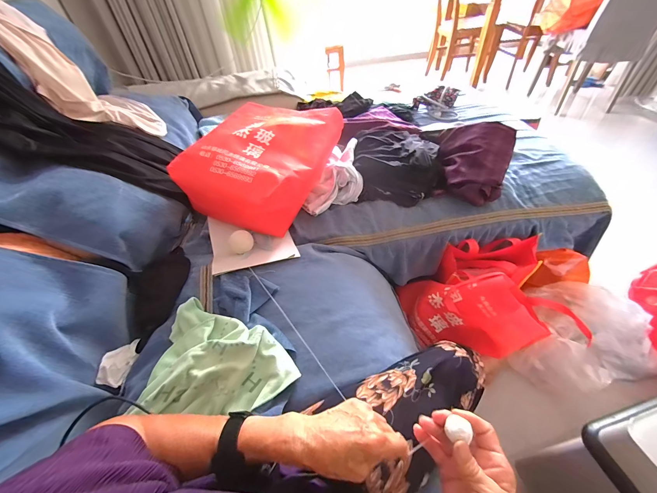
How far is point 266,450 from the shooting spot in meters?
0.291

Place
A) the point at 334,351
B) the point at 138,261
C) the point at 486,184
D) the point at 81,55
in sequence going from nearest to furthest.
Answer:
the point at 334,351, the point at 138,261, the point at 486,184, the point at 81,55

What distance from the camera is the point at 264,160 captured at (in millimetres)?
670

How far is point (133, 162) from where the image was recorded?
68.1cm

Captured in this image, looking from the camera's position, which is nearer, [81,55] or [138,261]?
[138,261]

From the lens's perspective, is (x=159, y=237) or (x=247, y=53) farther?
(x=247, y=53)

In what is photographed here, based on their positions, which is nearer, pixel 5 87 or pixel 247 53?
pixel 5 87

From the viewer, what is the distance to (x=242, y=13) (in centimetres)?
141.2

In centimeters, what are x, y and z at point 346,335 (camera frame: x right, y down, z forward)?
(3.6, 17.4, 54.0)

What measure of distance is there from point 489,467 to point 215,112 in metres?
1.386

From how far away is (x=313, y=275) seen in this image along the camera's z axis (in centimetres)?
61.2

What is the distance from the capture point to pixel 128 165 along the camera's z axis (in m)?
0.671

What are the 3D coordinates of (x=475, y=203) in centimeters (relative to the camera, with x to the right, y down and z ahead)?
(38.6, -11.2, 72.6)

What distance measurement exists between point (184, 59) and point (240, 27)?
36.3 centimetres

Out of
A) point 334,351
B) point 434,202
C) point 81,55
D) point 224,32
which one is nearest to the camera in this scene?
point 334,351

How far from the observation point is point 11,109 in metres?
0.624

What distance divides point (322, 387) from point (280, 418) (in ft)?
0.575

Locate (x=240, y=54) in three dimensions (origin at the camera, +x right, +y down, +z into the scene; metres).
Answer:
(-0.487, -1.058, 1.523)

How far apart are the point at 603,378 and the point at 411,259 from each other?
0.553m

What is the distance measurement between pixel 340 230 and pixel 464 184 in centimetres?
33.4

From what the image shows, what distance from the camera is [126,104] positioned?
0.905 meters

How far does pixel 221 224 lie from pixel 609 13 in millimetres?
2776

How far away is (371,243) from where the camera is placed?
723 millimetres
